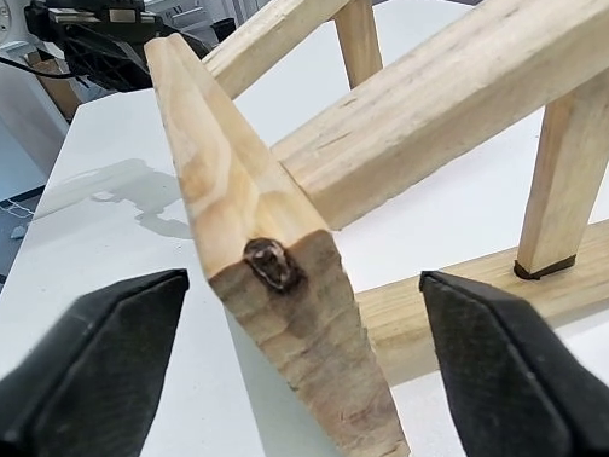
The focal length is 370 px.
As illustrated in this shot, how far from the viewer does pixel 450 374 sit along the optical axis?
86 mm

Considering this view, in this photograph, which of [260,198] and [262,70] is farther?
[262,70]

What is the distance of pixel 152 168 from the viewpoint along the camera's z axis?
17.03 inches

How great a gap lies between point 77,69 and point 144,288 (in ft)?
0.944

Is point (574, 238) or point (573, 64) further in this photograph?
point (574, 238)

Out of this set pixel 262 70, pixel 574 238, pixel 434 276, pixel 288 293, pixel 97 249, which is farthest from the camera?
pixel 97 249

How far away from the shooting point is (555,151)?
0.143 metres

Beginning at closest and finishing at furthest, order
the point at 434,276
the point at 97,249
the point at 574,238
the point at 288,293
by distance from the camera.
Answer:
the point at 288,293 → the point at 434,276 → the point at 574,238 → the point at 97,249

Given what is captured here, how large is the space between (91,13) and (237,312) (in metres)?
0.291

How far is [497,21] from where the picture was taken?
0.100m

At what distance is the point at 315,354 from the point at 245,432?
117mm

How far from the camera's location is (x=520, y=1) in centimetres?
10.1

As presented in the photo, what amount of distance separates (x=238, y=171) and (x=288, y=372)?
51 millimetres

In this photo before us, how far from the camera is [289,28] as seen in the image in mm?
227

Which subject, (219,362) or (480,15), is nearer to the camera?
(480,15)

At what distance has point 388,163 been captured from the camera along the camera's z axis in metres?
0.092

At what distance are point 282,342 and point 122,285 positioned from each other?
0.037 meters

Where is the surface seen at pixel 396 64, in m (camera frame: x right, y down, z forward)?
(0.026, -0.046, 0.107)

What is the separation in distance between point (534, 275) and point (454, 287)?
131mm

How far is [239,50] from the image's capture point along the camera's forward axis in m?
0.227

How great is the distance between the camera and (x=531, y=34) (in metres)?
0.092

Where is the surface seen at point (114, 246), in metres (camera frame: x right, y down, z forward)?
(-0.170, 0.016, 0.328)

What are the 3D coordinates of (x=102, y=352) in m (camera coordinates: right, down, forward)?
(-0.035, 0.021, 0.062)
